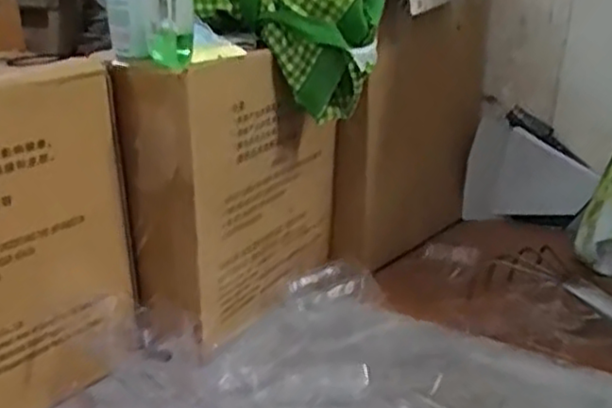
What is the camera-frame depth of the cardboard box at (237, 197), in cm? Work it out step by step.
Edges: (219, 60), (219, 343)
Physical span across the line of sight ≈ 29.2 cm
Apparent span = 343 - 60 = 283 px
Focal length ≈ 720 px
Distance from the camera = focal length * physical span / apparent span = 720 * 29.2 / 283 = 74.3 cm
